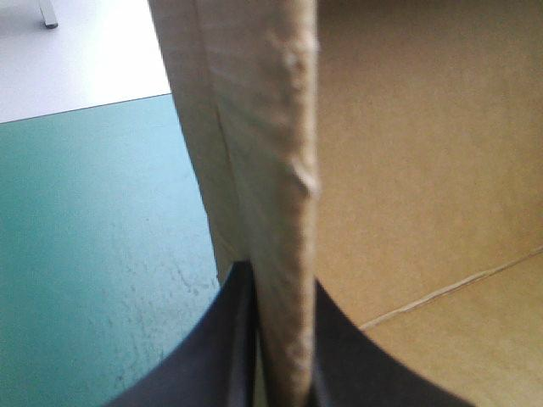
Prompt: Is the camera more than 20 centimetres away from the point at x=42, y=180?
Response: Yes

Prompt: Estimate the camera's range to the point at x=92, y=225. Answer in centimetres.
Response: ~44.8 centimetres

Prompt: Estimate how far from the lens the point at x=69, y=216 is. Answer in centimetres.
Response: ~45.0 centimetres

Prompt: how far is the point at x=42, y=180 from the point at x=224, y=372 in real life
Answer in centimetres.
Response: ~46.7 centimetres

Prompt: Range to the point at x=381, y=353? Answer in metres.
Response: ~0.073 metres

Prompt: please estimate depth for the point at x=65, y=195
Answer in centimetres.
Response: ~46.1 centimetres

